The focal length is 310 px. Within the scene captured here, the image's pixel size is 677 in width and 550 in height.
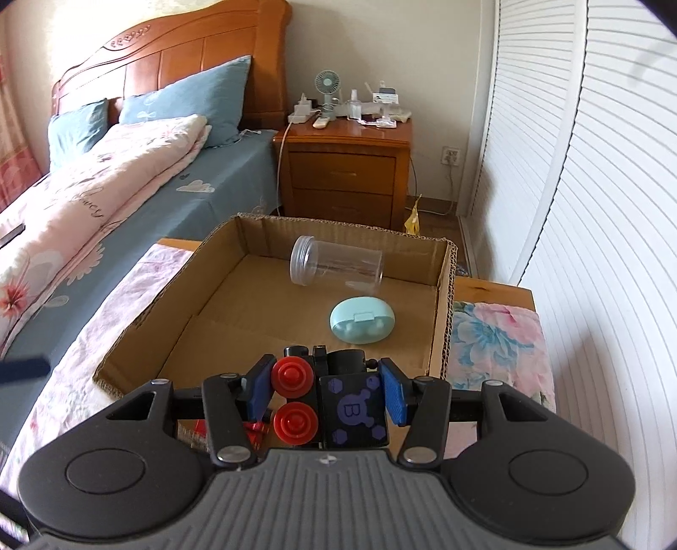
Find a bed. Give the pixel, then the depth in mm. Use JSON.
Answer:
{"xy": [126, 190], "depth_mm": 698}

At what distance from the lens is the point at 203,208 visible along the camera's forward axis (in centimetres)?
73.6

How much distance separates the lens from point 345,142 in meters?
0.946

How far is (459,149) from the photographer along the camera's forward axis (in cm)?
121.0

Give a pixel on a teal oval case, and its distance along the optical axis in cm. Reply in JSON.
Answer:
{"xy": [362, 323], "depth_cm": 27.5}

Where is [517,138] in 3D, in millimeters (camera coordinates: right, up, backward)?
(572, 457, -742)

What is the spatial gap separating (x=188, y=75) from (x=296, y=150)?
672 mm

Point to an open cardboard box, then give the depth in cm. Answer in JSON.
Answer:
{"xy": [444, 305], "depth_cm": 24.8}

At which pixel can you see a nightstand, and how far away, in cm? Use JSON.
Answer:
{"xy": [347, 169], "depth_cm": 101.9}

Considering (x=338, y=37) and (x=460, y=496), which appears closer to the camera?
(x=460, y=496)

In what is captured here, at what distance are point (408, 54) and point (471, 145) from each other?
1.570ft

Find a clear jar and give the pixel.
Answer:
(336, 264)

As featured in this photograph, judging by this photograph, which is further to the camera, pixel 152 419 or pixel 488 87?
pixel 488 87

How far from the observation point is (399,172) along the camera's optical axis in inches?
38.80

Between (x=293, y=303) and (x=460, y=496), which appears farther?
(x=293, y=303)

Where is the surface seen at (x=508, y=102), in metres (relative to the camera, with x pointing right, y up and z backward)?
(0.601, 0.625, -0.783)

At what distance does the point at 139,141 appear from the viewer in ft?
2.836

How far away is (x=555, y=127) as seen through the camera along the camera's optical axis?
48.4 cm

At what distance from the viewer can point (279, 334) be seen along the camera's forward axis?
296mm

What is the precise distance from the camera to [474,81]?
97.6cm

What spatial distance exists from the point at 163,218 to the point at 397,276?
0.608 metres

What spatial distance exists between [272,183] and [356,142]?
0.337 meters
